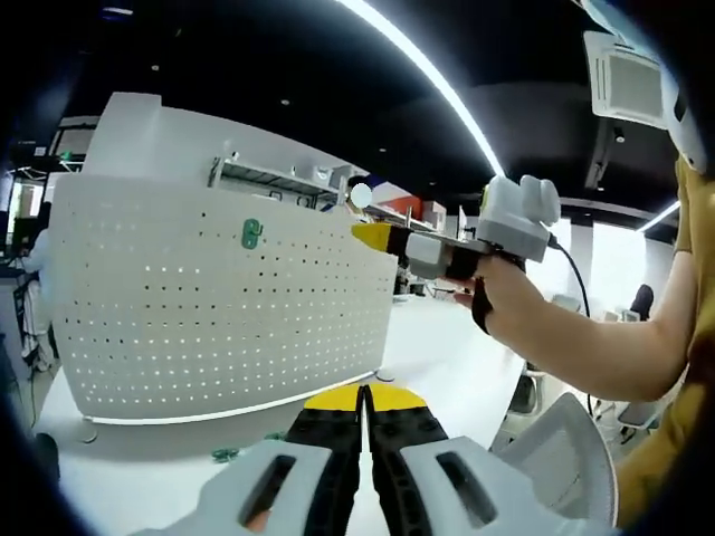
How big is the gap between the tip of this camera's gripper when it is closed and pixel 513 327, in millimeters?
138

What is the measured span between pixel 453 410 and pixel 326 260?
41.9 cm

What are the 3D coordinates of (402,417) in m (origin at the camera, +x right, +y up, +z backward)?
(0.015, -0.051, -0.072)

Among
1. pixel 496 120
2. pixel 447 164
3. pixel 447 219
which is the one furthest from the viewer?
pixel 447 219

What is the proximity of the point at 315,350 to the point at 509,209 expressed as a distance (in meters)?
0.407

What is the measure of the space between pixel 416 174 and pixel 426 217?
1184mm

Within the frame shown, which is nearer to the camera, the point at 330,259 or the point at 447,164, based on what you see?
the point at 330,259

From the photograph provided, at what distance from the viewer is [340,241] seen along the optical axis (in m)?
0.449

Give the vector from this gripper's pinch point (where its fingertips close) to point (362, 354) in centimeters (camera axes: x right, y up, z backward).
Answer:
(0.6, -14.6, -42.5)

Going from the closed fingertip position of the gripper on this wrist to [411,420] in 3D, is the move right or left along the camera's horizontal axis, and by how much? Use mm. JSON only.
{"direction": "right", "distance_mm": 20}

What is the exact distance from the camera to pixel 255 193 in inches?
102.52

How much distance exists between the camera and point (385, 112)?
230.2 centimetres

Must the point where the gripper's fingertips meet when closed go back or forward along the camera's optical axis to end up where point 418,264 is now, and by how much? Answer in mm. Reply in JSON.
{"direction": "forward", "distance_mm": 84}

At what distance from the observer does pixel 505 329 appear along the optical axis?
173 millimetres

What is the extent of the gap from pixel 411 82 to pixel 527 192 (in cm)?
240.8

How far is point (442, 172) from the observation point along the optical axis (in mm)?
3805

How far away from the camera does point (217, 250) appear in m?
0.289

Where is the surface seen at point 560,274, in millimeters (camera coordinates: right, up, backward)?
(4515, -23, -3947)

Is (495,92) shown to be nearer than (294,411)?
No

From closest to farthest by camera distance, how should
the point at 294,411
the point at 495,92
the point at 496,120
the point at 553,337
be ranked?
1. the point at 553,337
2. the point at 294,411
3. the point at 495,92
4. the point at 496,120

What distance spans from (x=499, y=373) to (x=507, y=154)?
343.6 centimetres

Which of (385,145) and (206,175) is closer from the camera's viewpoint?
(206,175)

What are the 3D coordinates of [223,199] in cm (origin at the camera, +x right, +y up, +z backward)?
(-19.3, 10.4, -28.2)

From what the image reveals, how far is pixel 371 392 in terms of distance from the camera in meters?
0.095

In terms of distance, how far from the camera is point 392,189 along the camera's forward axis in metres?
4.526

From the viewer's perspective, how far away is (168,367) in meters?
0.240

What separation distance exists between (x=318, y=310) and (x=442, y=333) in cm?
78.3
